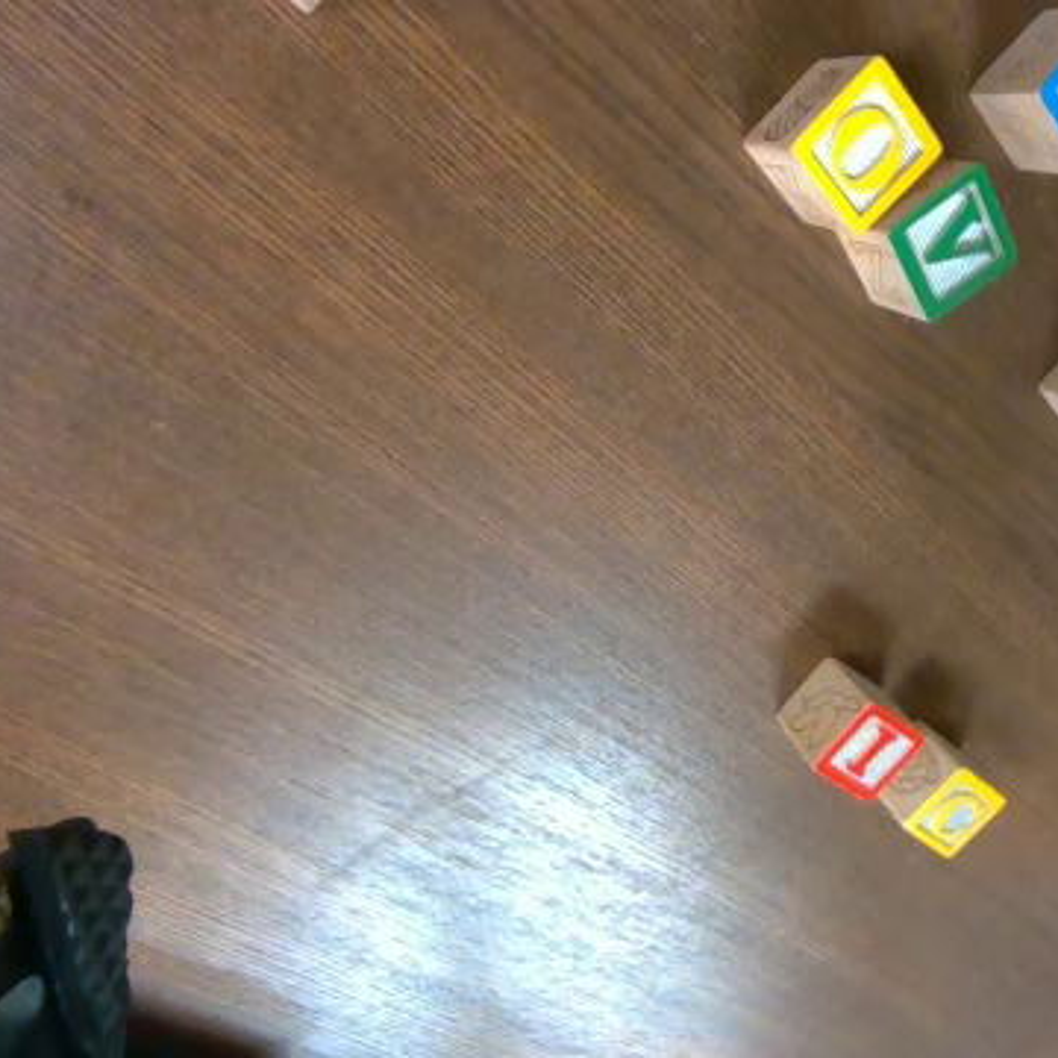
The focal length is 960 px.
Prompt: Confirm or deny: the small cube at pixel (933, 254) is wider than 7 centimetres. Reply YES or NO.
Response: NO

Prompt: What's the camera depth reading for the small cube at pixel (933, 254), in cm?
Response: 24.6 centimetres

